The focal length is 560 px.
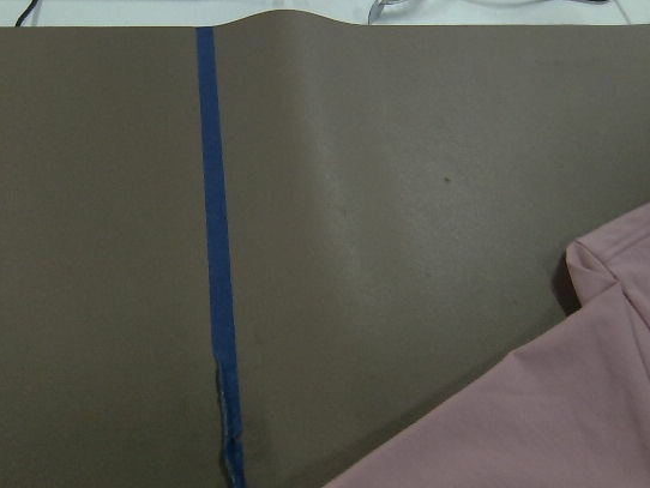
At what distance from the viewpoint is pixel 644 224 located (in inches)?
11.64

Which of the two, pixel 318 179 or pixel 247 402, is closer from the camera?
pixel 247 402

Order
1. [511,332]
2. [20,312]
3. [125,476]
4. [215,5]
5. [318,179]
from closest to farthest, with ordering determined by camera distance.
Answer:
[125,476]
[20,312]
[511,332]
[318,179]
[215,5]

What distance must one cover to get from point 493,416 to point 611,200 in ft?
0.47

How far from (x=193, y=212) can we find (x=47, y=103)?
101 mm

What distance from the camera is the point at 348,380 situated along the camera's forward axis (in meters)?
0.24

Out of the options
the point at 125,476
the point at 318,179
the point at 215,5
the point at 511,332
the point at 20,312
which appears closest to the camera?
the point at 125,476

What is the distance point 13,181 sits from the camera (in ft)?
0.85

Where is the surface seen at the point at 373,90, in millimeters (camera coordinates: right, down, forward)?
(28, -87, 317)

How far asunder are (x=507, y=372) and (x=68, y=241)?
0.20m

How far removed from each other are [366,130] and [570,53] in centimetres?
15.3

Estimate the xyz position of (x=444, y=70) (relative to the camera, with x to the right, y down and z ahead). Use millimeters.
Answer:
(71, -103, 332)

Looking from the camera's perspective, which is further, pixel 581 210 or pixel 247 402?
pixel 581 210

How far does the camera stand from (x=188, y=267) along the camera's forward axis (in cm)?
25.0

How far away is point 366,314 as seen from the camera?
0.827ft

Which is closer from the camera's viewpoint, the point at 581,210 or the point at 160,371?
the point at 160,371

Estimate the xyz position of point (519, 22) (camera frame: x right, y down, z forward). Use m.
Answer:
(0.184, -0.210, 0.530)

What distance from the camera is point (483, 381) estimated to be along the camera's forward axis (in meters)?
0.24

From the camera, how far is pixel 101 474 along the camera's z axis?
0.21 m

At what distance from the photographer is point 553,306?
26.8 cm

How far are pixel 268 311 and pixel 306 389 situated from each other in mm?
38

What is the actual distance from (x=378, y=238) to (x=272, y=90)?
0.10m

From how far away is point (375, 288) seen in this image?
0.26 metres
